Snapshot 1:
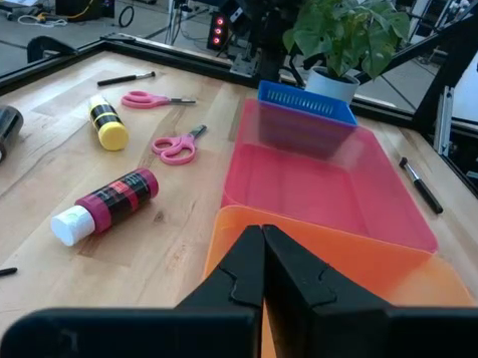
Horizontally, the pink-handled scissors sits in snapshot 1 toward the left.
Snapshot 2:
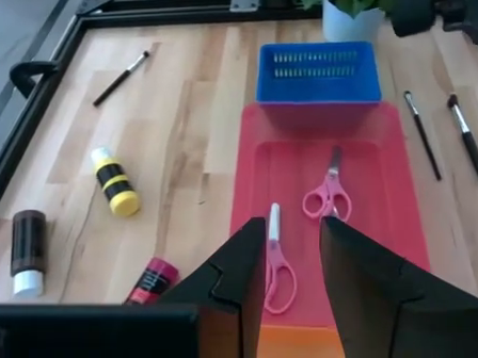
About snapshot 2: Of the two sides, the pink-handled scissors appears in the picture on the right.
